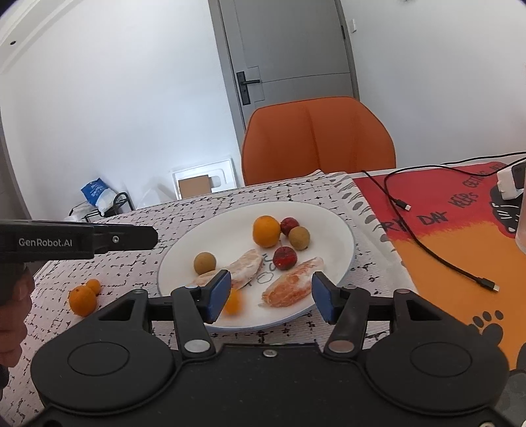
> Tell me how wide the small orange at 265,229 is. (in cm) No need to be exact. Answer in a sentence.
I'd estimate 3 centimetres.
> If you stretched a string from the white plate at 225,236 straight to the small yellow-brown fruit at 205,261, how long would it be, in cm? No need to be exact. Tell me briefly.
Just about 6 centimetres.
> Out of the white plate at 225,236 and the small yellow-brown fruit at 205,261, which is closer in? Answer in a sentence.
The nearer one is the small yellow-brown fruit.
